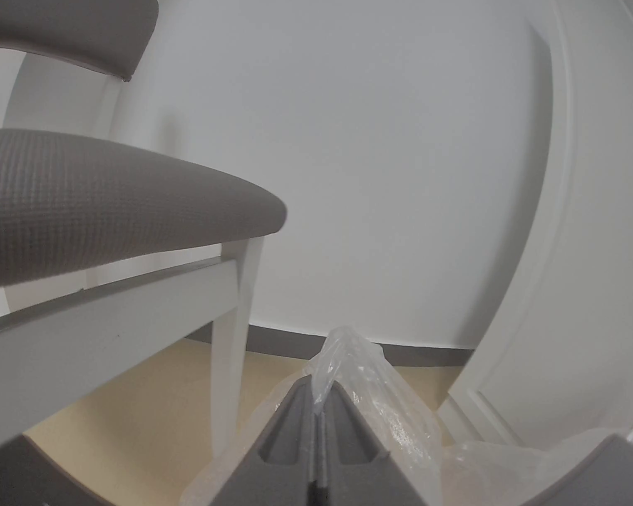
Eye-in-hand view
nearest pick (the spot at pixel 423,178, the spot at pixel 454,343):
the spot at pixel 423,178
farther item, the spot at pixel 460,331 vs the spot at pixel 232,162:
the spot at pixel 460,331
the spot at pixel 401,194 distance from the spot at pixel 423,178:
8 cm
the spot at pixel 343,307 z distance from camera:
58 cm
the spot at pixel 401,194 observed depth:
52 cm
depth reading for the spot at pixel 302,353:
59 cm
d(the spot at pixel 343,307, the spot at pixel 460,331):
49 cm
